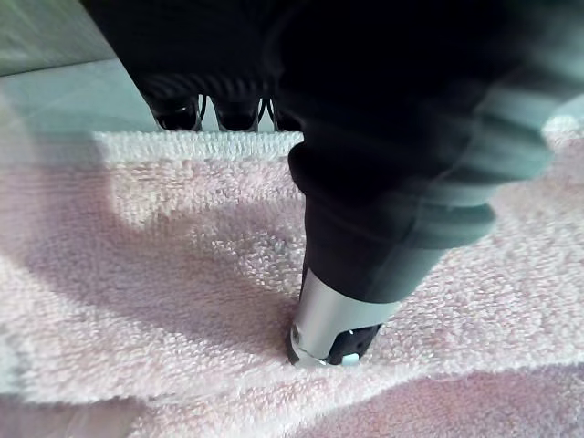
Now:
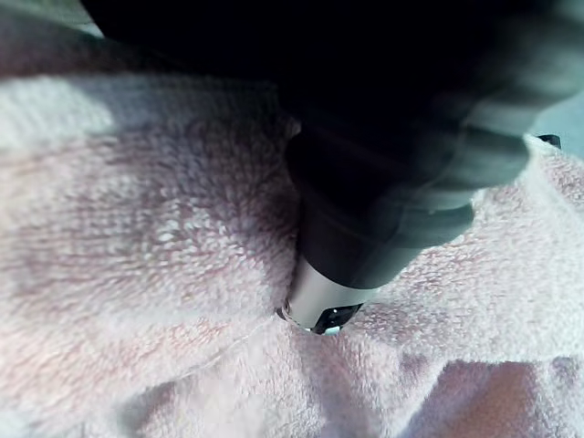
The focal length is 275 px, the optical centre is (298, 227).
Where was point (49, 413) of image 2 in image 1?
out of view
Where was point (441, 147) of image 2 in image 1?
on the gripper
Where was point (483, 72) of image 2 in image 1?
on the gripper
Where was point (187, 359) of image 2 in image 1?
out of view
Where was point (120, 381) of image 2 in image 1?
out of view
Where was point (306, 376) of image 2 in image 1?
out of view
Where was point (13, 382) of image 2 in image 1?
out of view
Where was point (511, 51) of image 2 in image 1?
on the gripper
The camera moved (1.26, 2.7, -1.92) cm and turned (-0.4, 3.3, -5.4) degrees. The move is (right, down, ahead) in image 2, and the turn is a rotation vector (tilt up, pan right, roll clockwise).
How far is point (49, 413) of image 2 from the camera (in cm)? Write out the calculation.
In image 1: out of view, so can't triangulate
Estimated depth ≈ 8.6 cm
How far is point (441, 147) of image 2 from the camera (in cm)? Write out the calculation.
In image 1: it moves with the camera, so can't triangulate
Estimated depth ≈ 5.9 cm
